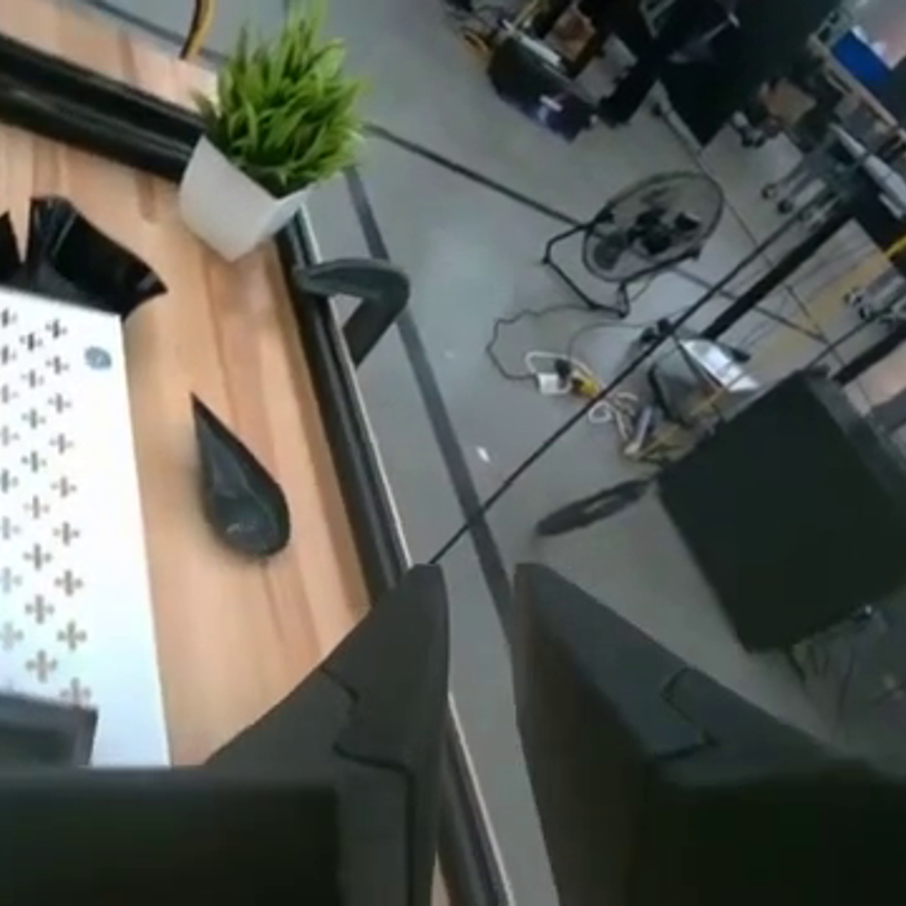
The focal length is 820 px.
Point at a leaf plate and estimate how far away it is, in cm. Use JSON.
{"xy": [242, 486], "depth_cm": 44.9}
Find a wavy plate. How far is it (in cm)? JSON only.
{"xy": [66, 252], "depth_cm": 46.9}
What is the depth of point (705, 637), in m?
2.230
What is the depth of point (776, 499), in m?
2.287
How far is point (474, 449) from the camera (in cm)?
217.9
